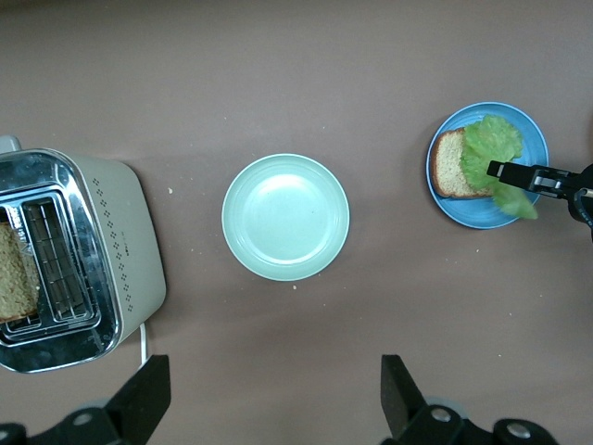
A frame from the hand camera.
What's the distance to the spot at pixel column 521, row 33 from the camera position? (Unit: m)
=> Around 0.566 metres
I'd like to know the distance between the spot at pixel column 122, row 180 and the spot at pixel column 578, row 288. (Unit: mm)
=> Around 752 millimetres
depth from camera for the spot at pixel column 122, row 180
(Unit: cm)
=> Around 49.5 centimetres
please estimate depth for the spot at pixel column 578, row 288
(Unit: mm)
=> Around 610 millimetres
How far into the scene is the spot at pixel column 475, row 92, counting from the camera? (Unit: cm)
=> Around 57.2 centimetres
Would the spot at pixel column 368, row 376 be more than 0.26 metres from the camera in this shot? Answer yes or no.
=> Yes
